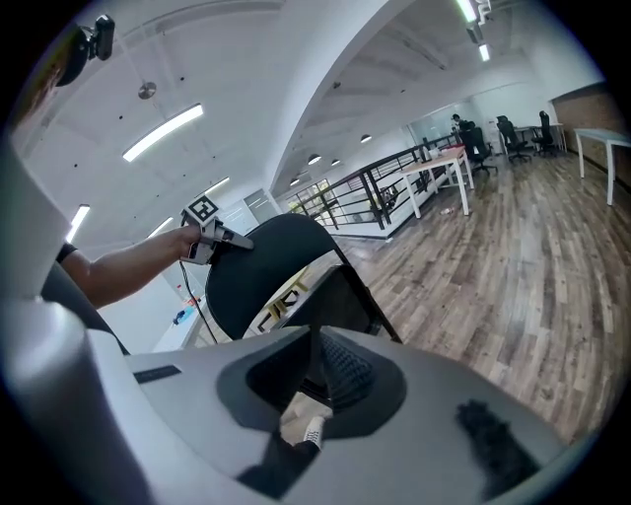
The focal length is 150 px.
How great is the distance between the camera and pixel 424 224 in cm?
176.6

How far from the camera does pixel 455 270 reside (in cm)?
94.4

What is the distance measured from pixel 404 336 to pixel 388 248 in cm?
118.4

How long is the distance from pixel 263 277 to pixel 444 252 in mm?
1554

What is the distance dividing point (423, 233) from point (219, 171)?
19.497ft

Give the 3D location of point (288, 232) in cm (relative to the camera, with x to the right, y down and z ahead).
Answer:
(-9.4, -6.7, 44.9)

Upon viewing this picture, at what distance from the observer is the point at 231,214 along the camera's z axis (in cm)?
487.6

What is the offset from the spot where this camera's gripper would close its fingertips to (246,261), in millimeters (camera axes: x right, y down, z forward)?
(-185, -32, 266)

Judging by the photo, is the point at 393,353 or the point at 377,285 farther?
the point at 377,285

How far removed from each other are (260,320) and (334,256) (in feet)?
4.758

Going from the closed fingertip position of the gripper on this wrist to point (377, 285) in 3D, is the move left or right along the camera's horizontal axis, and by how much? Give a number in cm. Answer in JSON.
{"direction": "right", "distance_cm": 56.0}

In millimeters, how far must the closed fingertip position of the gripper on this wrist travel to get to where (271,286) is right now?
320

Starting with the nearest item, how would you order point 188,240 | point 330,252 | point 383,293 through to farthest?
point 188,240
point 383,293
point 330,252

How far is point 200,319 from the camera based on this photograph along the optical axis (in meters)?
0.769

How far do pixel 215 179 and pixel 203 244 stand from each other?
19.289ft

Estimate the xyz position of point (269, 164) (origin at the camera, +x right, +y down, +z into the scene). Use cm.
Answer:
(-145.2, -265.4, 387.0)

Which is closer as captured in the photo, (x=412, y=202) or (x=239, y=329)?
(x=239, y=329)

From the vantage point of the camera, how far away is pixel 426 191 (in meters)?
2.449

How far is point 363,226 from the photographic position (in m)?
2.561

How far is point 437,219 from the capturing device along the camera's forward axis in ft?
5.497

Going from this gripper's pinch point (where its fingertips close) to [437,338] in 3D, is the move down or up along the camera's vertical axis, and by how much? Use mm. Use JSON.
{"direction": "down", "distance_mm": 445}

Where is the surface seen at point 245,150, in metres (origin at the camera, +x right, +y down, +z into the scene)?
(-2.424, -3.406, 3.992)

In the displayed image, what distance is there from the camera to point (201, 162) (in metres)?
3.266

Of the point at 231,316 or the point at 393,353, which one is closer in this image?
the point at 393,353

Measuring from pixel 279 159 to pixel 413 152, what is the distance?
2943mm

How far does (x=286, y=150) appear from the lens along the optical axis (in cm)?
278.3

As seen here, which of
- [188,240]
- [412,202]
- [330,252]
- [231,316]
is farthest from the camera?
[330,252]
